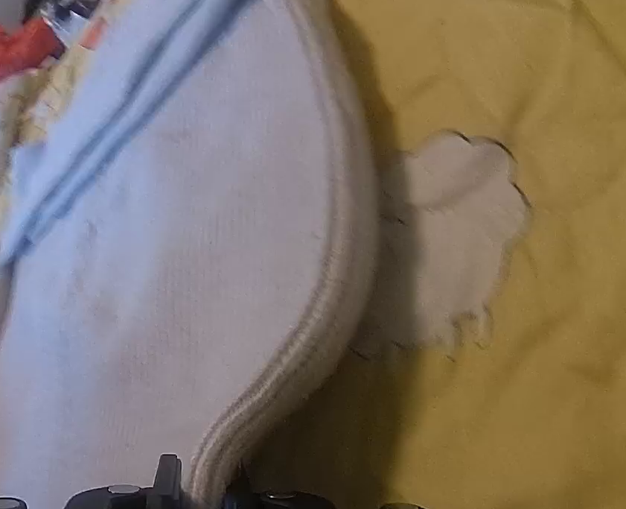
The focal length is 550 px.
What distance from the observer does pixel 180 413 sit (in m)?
0.206

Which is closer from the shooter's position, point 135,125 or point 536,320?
point 536,320

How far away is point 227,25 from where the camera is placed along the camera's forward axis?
31.5 cm

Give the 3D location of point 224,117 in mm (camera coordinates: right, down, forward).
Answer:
(-43, -70, 274)

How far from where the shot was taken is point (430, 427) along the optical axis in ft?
0.422

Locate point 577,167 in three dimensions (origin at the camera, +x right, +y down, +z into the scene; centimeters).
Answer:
(6.6, -2.3, 12.5)

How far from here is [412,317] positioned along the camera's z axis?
0.146 meters

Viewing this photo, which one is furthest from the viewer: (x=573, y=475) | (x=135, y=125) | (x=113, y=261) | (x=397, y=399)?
(x=135, y=125)

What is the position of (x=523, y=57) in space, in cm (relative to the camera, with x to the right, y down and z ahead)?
(6.4, -5.9, 14.9)

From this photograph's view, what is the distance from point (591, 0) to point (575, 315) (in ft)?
0.305

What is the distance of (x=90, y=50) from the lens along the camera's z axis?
657 millimetres

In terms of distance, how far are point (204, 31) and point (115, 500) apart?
29.9 cm

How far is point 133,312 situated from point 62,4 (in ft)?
2.919

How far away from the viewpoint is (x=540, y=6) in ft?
0.488

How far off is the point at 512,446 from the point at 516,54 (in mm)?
109

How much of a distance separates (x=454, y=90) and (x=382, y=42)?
4.9 cm

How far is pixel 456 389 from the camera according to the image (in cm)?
12.8

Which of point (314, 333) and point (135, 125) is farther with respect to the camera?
point (135, 125)

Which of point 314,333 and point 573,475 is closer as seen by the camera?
point 573,475

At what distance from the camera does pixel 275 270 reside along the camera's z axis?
0.647 ft

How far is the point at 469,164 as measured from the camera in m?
0.152

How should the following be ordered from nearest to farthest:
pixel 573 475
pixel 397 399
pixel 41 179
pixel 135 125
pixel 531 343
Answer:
1. pixel 573 475
2. pixel 531 343
3. pixel 397 399
4. pixel 135 125
5. pixel 41 179

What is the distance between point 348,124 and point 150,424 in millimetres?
146
